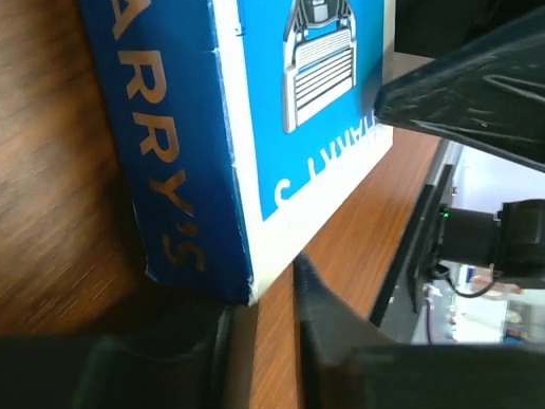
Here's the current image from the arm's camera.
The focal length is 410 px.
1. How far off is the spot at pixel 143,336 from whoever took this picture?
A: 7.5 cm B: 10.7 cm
A
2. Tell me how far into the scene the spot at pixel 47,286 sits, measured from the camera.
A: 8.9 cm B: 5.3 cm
A
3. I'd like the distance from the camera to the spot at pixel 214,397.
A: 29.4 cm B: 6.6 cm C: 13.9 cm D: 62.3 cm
B
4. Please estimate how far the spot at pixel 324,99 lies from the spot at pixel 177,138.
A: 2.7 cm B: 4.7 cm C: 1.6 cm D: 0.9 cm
B
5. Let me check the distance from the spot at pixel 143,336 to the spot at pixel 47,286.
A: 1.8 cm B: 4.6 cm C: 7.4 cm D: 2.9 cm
D
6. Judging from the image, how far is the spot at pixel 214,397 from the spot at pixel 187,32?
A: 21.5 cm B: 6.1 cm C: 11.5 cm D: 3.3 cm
B
